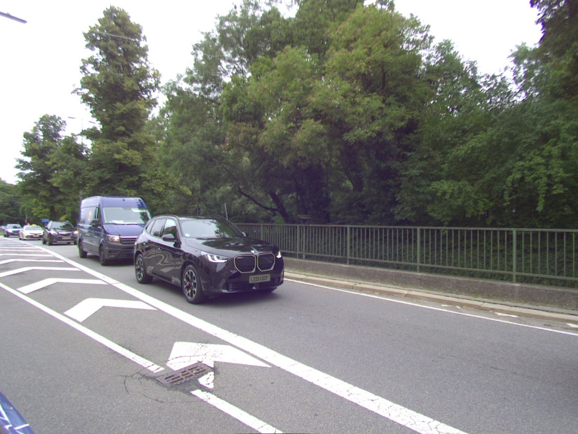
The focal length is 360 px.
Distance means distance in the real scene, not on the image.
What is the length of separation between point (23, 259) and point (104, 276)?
26.6 ft

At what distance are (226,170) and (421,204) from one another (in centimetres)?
1194

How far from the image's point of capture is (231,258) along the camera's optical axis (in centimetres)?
644

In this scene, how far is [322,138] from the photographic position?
456 inches

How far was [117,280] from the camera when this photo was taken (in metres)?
9.46

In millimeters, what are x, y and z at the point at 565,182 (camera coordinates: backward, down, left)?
(-10885, -990, -8152)

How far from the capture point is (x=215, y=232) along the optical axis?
908cm

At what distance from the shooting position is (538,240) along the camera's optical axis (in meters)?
11.8

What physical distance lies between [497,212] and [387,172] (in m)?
4.05

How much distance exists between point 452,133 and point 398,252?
488 centimetres

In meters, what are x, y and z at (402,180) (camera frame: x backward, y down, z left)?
(-13.99, -1.37, -4.35)

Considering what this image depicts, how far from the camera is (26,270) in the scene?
1156cm

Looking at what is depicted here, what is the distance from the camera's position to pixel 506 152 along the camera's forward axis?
11.3 meters

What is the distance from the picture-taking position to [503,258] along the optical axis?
1238 centimetres

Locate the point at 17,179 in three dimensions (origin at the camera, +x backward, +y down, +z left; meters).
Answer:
(-45.38, -4.69, 35.01)

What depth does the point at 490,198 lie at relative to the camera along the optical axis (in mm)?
12508

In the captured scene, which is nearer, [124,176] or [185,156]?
[185,156]

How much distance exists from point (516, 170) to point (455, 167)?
185 centimetres

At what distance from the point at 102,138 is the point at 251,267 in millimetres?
31553

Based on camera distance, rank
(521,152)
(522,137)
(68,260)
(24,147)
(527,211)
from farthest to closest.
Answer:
(24,147)
(68,260)
(522,137)
(527,211)
(521,152)

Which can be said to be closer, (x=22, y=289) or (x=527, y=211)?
(x=22, y=289)

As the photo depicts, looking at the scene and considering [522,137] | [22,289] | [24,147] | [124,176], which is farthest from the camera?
[24,147]

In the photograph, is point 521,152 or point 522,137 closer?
point 521,152
